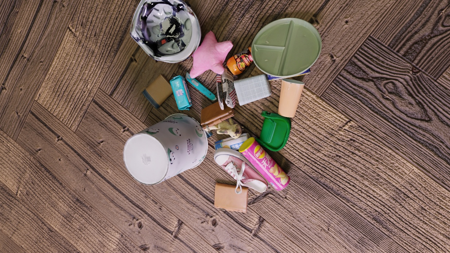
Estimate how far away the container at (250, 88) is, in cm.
114.2
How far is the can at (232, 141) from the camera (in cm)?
121.7
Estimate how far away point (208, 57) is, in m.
1.12
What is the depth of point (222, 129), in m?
1.17
